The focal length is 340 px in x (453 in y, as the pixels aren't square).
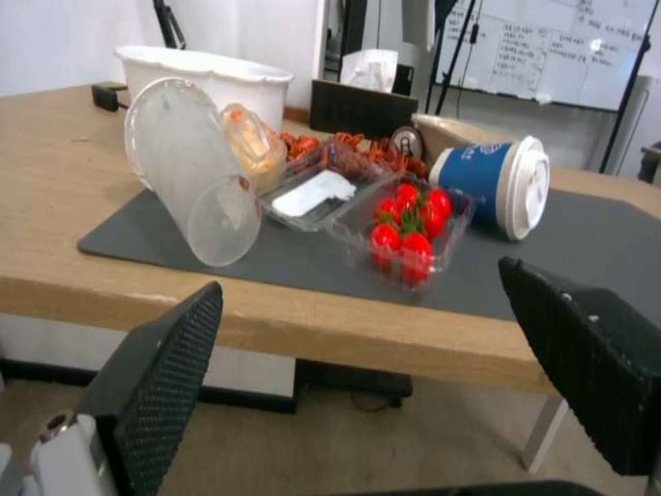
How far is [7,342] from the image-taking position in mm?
1007

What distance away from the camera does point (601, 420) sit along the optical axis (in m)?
0.07

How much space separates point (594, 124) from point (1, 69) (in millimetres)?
3667

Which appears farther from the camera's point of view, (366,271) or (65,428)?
(366,271)

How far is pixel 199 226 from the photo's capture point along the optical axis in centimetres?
22.9

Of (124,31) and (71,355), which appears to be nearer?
(124,31)

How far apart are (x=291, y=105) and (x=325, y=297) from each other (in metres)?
0.60

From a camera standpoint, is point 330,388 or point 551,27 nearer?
point 330,388

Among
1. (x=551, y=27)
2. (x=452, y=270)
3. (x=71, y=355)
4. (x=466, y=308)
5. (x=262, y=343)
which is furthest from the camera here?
(x=551, y=27)

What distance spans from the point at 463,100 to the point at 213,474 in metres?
2.71

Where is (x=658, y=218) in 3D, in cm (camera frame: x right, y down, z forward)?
(54.2, -4.5, 54.5)

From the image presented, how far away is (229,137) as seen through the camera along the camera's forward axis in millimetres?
351

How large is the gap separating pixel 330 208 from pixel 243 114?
123 millimetres

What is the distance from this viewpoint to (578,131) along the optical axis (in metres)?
2.83

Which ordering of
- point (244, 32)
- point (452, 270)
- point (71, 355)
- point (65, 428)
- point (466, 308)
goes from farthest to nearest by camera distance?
point (71, 355), point (244, 32), point (452, 270), point (466, 308), point (65, 428)

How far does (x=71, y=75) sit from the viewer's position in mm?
771

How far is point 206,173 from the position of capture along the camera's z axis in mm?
229

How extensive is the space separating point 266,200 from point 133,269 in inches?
4.97

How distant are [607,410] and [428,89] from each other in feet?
8.30

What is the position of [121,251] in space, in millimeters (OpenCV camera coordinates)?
(-154, -2, 246)

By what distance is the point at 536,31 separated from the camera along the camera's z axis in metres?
2.31

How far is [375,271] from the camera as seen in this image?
0.27 m

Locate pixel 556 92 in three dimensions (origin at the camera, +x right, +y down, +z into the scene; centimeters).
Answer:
(168.3, -90.3, 245.1)
